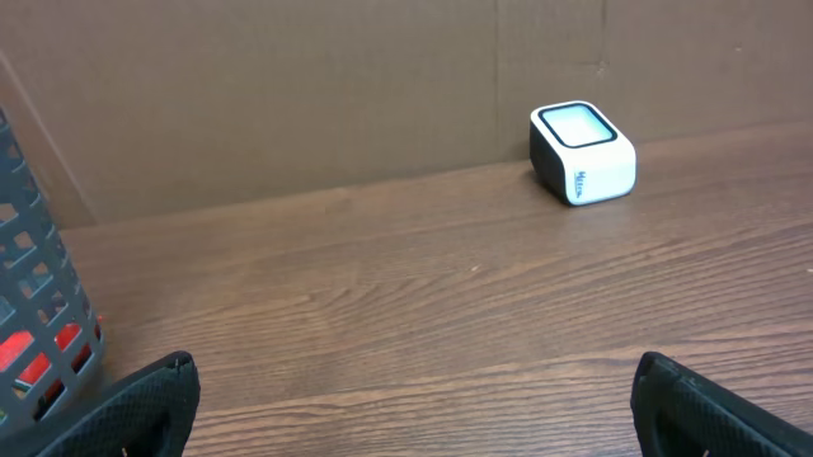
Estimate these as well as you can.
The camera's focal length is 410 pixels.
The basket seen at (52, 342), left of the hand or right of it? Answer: left
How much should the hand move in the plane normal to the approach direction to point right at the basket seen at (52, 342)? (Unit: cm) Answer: 22.7 to the left, 10.8 down
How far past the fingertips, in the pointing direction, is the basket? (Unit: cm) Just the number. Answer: 13.2
